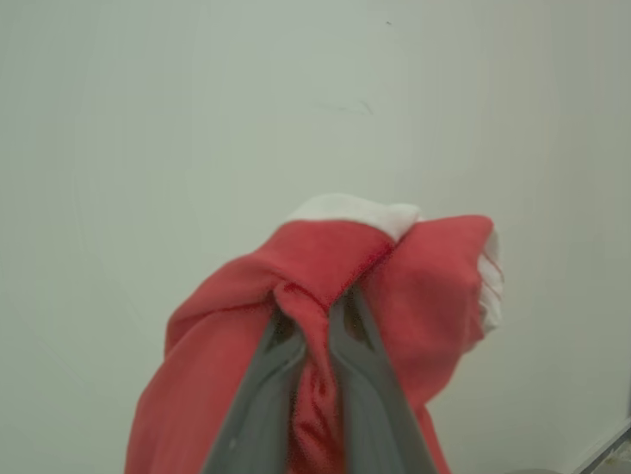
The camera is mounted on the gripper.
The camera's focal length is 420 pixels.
Prompt: The spot at pixel x=539, y=61 — depth? (in centimeters) Leave out the unit.
Response: 70

Prompt: Can you tell how far the spot at pixel x=571, y=221 is from the camera? (in centimeters) Leave out the unit.
Response: 79

Prompt: I'd like the distance from the camera to the spot at pixel x=194, y=207. (in centimeters) Leave out the unit.
Response: 40

Prompt: Which is the far one, the spot at pixel x=593, y=62 or the spot at pixel x=9, y=402?
Response: spot at pixel x=593, y=62

Prompt: What's the depth to the spot at pixel x=68, y=28? (in centimeters) Leave out the unit.
Response: 34

Prompt: how far away is the spot at pixel x=194, y=145 from the camera in this shot
(in centimeters) Leave out the unit.
Response: 40

Prompt: What's the as-the-crow-flies distance from the spot at pixel x=68, y=28 to the spot at pixel x=593, y=62? (in centimeters) Leave out the unit.
Response: 87

